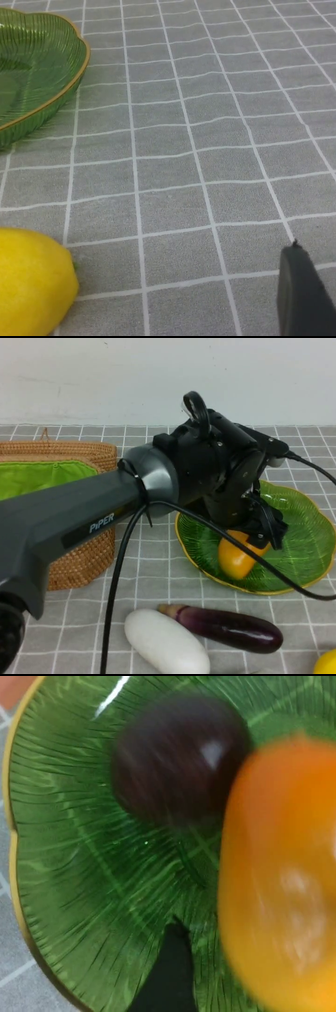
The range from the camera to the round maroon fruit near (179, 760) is 0.164 metres.
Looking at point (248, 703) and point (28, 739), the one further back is point (248, 703).
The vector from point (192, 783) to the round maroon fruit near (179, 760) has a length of 0.010 metres.
